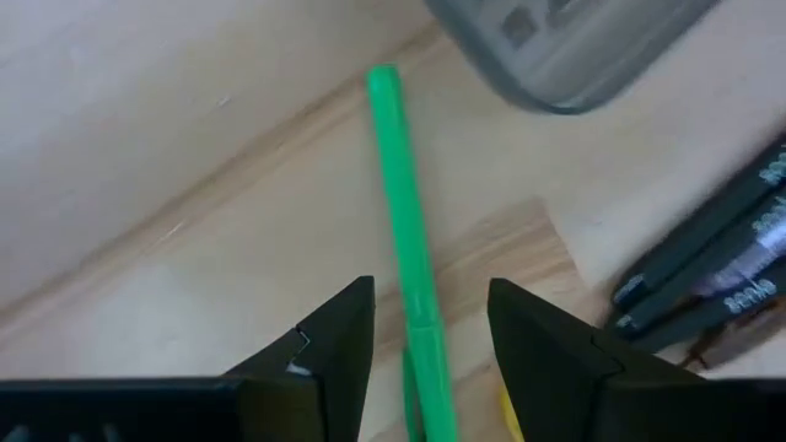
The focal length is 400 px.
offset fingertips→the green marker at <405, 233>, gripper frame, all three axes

left by 0.007 metres, up by 0.012 metres, forward by 0.015 metres

